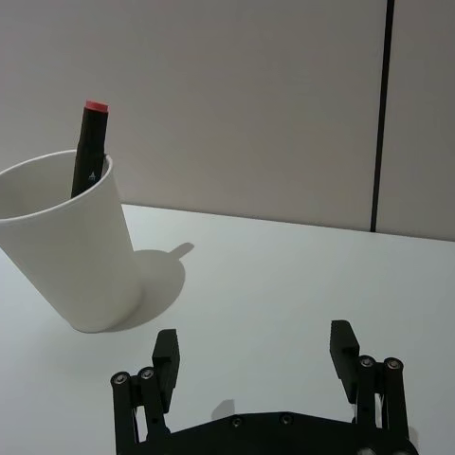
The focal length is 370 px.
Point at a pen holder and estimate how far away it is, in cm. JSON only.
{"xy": [69, 245], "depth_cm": 22.9}
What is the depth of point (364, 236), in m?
0.33
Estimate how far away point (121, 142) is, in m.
0.40
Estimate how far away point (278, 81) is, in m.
0.29
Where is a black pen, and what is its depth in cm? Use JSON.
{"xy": [90, 147], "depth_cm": 24.5}
